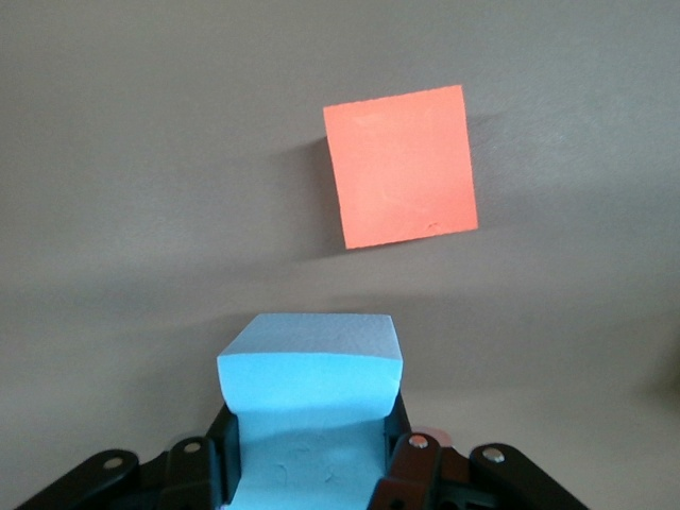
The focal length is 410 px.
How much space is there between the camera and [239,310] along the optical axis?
0.245 m

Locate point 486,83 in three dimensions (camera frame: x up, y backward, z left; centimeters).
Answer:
(9.8, -23.0, -8.1)

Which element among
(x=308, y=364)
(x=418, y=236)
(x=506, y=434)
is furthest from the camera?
(x=506, y=434)

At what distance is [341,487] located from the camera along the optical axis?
0.448ft

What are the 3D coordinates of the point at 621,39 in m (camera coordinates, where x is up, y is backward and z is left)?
(0.121, -0.226, -0.155)

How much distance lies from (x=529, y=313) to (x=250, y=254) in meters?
0.168

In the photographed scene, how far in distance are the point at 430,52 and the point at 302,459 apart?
0.214 metres

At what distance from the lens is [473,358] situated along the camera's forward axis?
0.245 m

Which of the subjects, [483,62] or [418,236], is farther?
[483,62]

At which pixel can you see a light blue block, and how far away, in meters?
(310, 372), 0.133 meters

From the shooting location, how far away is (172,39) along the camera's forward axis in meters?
0.231

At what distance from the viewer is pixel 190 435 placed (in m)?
0.253

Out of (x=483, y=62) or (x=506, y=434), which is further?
(x=506, y=434)

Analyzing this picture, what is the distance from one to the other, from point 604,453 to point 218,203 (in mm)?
278

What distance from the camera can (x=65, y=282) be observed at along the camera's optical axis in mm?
245

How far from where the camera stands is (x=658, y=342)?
0.796ft

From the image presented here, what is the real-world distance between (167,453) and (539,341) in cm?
21.0

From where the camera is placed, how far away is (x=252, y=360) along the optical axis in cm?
13.3

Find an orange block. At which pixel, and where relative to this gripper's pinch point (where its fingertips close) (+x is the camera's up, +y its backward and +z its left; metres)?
(402, 167), offset (0.098, -0.013, -0.036)
